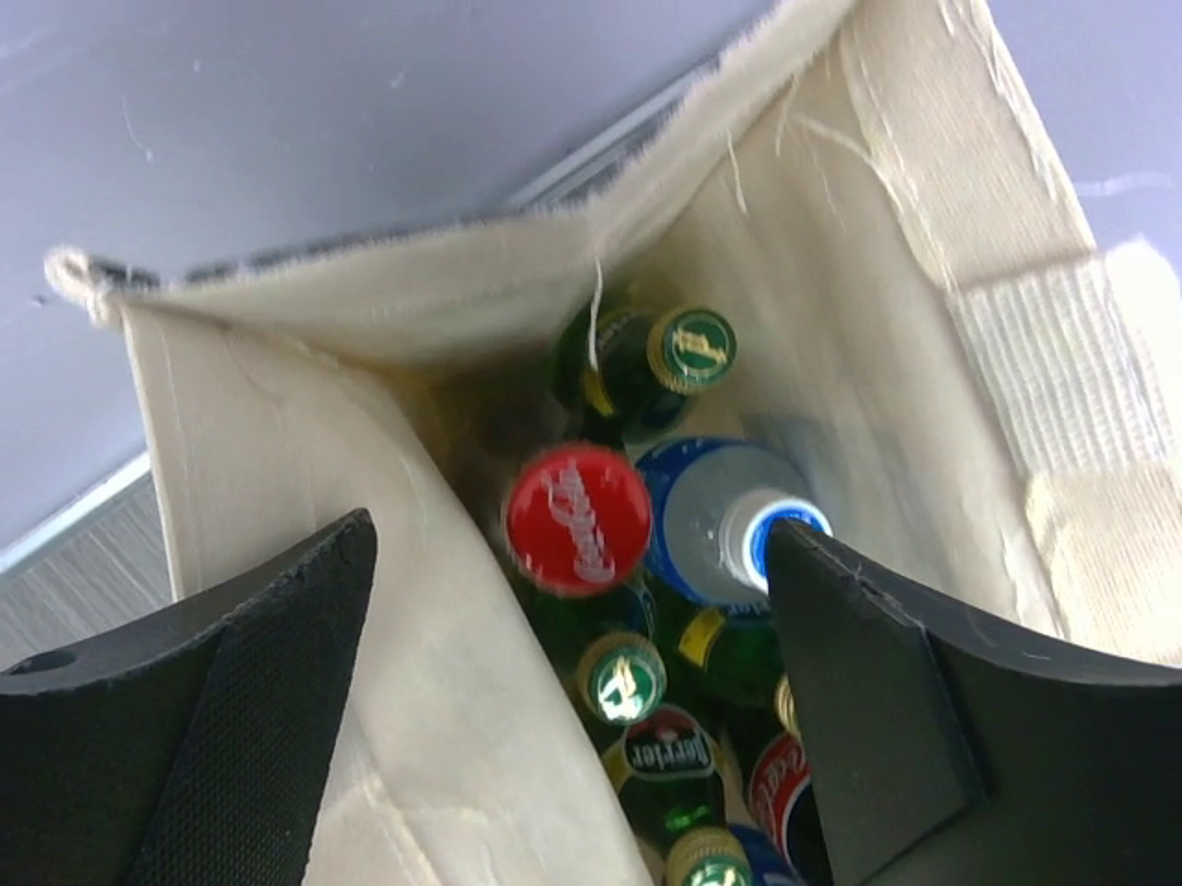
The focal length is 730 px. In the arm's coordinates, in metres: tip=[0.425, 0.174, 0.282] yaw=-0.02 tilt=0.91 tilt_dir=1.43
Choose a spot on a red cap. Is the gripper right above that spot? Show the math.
Red cap: pixel (577, 508)
Where the gripper would land: (576, 535)
Offset right in the picture ≈ -0.002 m
Offset up in the picture ≈ 0.007 m
Picture right, in the arm's axes = (cos(yaw), sin(yaw)) = (cos(-0.02), sin(-0.02)) = (1.000, -0.020)
Picture up, in the arm's axes = (-sin(yaw), cos(yaw)) = (0.020, 1.000)
Move = offset right × picture right + offset up × picture up = -0.002 × (1.000, -0.020) + 0.007 × (0.020, 1.000) = (-0.002, 0.007) m
Goal = tip + move = (0.425, 0.174) + (-0.002, 0.007) = (0.423, 0.181) m
Distance to move = √((-0.002)² + 0.007²) = 0.007 m
Lined up (within 0.02 m)? 0.007 < 0.02, so yes
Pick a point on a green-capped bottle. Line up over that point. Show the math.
Green-capped bottle: pixel (658, 359)
Where the gripper would land: (576, 535)
Offset right in the picture ≈ 0.038 m
Offset up in the picture ≈ 0.049 m
Picture right, in the arm's axes = (cos(yaw), sin(yaw)) = (cos(-0.02), sin(-0.02)) = (1.000, -0.020)
Picture up, in the arm's axes = (-sin(yaw), cos(yaw)) = (0.020, 1.000)
Move = offset right × picture right + offset up × picture up = 0.038 × (1.000, -0.020) + 0.049 × (0.020, 1.000) = (0.039, 0.048) m
Goal = tip + move = (0.425, 0.174) + (0.039, 0.048) = (0.464, 0.222) m
Distance to move = √(0.039² + 0.048²) = 0.062 m
Lined up before moving (within 0.02 m)? 0.062 ≥ 0.02, so no
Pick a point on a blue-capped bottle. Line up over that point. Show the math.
Blue-capped bottle: pixel (721, 490)
Where the gripper would land: (576, 535)
Offset right in the picture ≈ 0.061 m
Offset up in the picture ≈ 0.006 m
Picture right, in the arm's axes = (cos(yaw), sin(yaw)) = (cos(-0.02), sin(-0.02)) = (1.000, -0.020)
Picture up, in the arm's axes = (-sin(yaw), cos(yaw)) = (0.020, 1.000)
Move = offset right × picture right + offset up × picture up = 0.061 × (1.000, -0.020) + 0.006 × (0.020, 1.000) = (0.061, 0.005) m
Goal = tip + move = (0.425, 0.174) + (0.061, 0.005) = (0.486, 0.179) m
Distance to move = √(0.061² + 0.005²) = 0.061 m
Lined up before moving (within 0.02 m)? 0.061 ≥ 0.02, so no
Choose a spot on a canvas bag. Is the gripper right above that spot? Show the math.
Canvas bag: pixel (856, 189)
Where the gripper would land: (576, 535)
Offset right in the picture ≈ 0.061 m
Offset up in the picture ≈ 0.074 m
Picture right, in the arm's axes = (cos(yaw), sin(yaw)) = (cos(-0.02), sin(-0.02)) = (1.000, -0.020)
Picture up, in the arm's axes = (-sin(yaw), cos(yaw)) = (0.020, 1.000)
Move = offset right × picture right + offset up × picture up = 0.061 × (1.000, -0.020) + 0.074 × (0.020, 1.000) = (0.062, 0.073) m
Goal = tip + move = (0.425, 0.174) + (0.062, 0.073) = (0.487, 0.247) m
Distance to move = √(0.062² + 0.073²) = 0.096 m
Lined up (within 0.02 m)? 0.096 ≥ 0.02, so no
